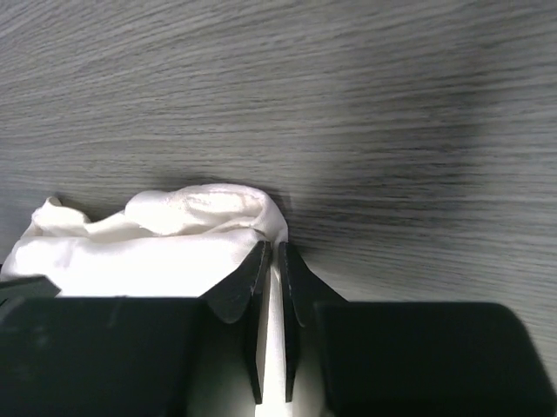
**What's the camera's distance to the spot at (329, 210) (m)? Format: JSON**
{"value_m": 0.129}

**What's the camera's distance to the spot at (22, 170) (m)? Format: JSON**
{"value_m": 0.248}

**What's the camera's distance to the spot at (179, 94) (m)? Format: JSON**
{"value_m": 0.141}

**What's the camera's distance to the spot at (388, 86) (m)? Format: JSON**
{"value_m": 0.100}

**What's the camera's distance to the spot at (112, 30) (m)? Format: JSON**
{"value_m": 0.145}

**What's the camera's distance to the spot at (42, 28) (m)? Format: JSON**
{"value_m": 0.167}

